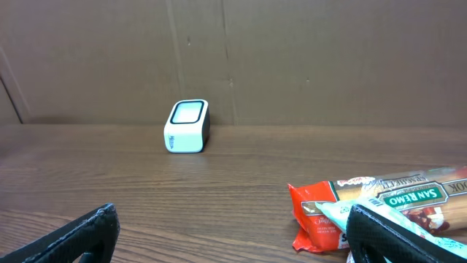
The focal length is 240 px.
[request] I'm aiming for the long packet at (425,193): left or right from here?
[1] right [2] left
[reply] 1
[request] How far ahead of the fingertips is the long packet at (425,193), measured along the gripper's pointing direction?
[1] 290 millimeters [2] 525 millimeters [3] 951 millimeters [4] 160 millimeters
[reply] 4
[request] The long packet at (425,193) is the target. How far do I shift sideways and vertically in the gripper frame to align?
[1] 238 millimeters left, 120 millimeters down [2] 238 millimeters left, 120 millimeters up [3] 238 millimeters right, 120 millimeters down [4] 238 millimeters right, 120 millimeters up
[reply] 3
